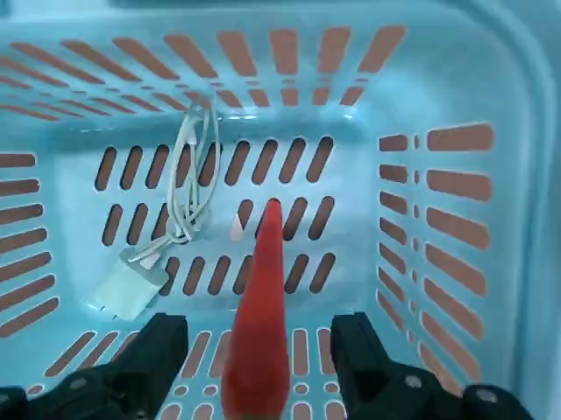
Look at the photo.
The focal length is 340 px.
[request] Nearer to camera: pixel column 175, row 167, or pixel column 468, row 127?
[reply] Pixel column 468, row 127.
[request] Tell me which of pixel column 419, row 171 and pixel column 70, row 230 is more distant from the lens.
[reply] Pixel column 70, row 230.
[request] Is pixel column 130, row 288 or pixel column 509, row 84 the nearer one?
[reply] Pixel column 509, row 84.
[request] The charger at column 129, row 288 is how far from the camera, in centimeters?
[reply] ~26.5 cm.
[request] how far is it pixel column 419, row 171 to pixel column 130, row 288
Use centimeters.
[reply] ~22.5 cm.
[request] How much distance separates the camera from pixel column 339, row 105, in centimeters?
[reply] ~23.4 cm.
